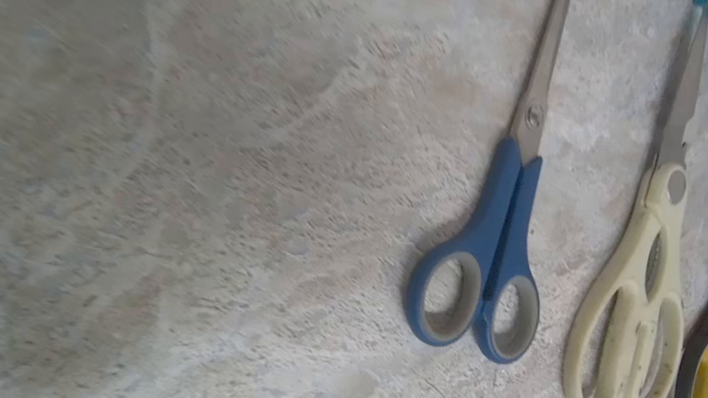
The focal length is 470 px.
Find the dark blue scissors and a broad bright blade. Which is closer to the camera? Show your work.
Dark blue scissors: at (487, 248), depth ≈ 17.5 cm
Broad bright blade: at (687, 88), depth ≈ 23.3 cm
Depths: 17.5 < 23.3
Closer: dark blue scissors
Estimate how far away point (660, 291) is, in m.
0.233
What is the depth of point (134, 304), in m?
0.123
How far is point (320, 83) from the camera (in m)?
0.141
